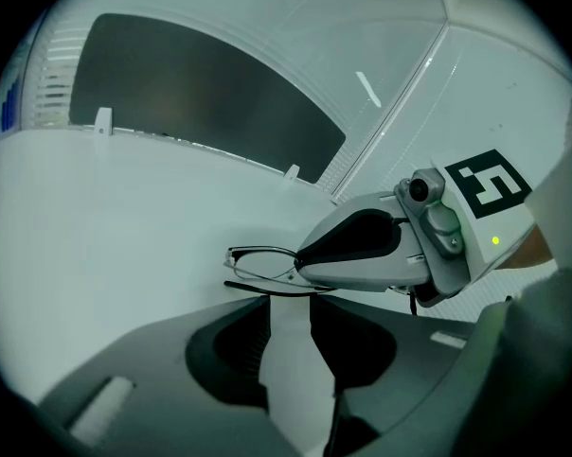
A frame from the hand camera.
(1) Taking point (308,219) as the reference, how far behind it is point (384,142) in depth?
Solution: Point (384,142) is 0.278 m farther back.
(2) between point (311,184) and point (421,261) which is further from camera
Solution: It's point (311,184).
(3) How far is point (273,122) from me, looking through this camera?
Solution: About 0.346 m.
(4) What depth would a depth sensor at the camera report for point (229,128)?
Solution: Depth: 0.308 m.
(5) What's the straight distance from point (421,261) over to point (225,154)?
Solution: Just about 0.446 m.
